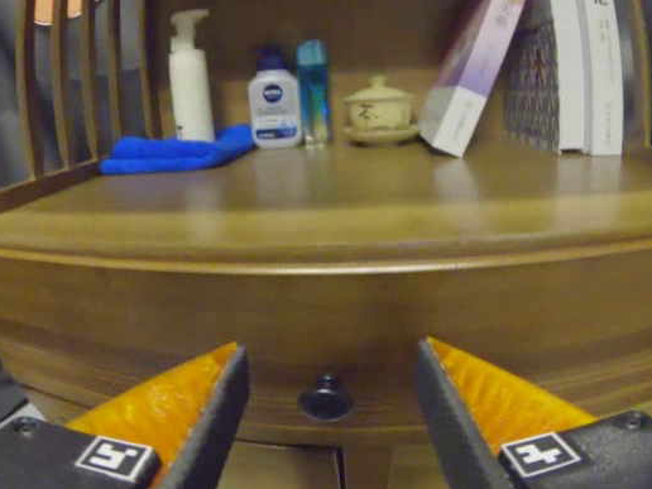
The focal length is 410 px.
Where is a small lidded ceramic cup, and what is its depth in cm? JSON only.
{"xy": [379, 109], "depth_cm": 41.9}
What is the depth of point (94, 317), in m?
0.180
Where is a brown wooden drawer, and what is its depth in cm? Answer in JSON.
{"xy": [380, 320], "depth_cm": 16.2}
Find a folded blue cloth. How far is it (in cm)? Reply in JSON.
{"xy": [175, 152], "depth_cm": 38.4}
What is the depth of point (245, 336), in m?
0.171
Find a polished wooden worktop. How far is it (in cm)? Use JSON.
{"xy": [368, 212], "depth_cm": 21.0}
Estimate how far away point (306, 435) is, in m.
0.186
